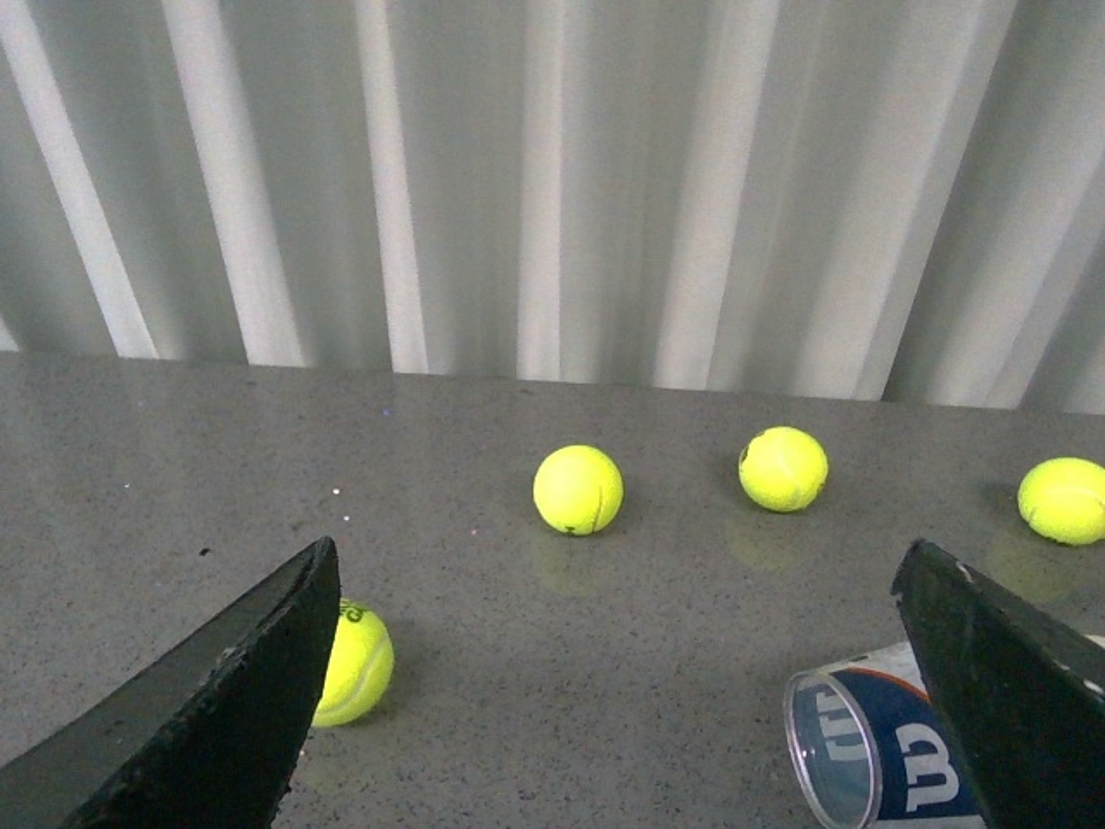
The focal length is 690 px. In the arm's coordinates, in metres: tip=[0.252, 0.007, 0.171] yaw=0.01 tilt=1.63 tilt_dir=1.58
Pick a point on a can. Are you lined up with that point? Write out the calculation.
Can: pixel (872, 760)
Where the gripper would land if lowered straight down: below the image
Gap right in the image ≈ 0.135 m
Gap up in the image ≈ 0.118 m
Image right, in the arm's axes = (cos(yaw), sin(yaw)) = (cos(0.01), sin(0.01)) = (1.000, 0.010)
Image up, in the arm's axes = (-sin(yaw), cos(yaw)) = (-0.010, 1.000)
Move = gap right × image right + gap up × image up = 0.135 × (1.000, 0.010) + 0.118 × (-0.010, 1.000) = (0.134, 0.119) m
Target = tip + move = (0.252, 0.007) + (0.134, 0.119) = (0.386, 0.126) m
Distance to move = √(0.134² + 0.119²) = 0.179 m
Lined up (within 0.02 m)? 0.179 ≥ 0.02, so no
